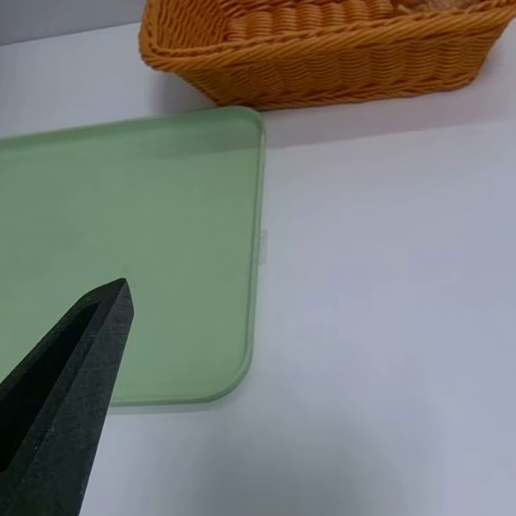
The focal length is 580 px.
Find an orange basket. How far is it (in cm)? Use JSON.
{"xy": [272, 54], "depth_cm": 40.6}
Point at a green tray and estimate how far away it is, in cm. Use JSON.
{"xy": [0, 224], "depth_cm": 49.0}
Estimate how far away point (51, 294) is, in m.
0.443
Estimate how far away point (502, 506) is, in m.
0.316
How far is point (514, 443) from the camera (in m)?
0.331
